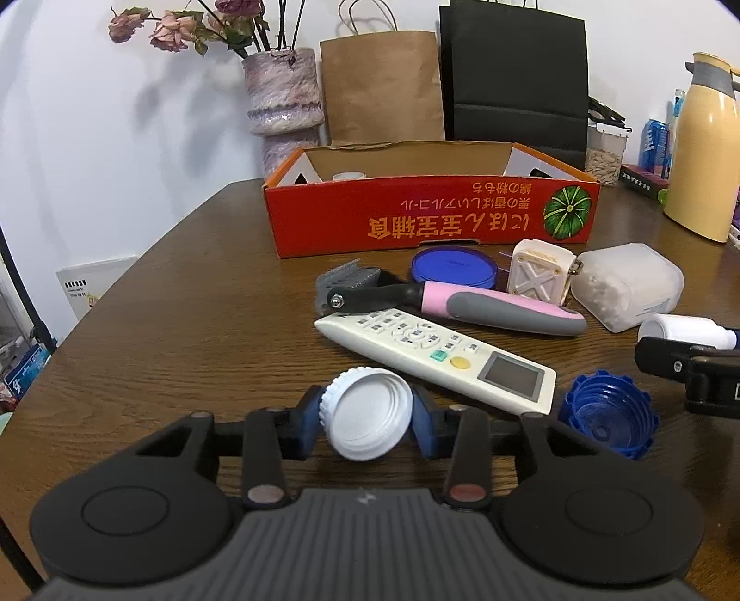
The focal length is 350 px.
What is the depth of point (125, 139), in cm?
58.9
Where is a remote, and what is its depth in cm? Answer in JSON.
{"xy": [402, 341], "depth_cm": 17.2}
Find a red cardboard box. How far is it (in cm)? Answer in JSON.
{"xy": [486, 193], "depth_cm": 28.1}
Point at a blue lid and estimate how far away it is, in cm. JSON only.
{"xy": [461, 266], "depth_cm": 25.4}
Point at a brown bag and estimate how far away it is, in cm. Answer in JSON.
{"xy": [381, 80], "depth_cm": 49.4}
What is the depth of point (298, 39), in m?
0.49
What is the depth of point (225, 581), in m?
0.04
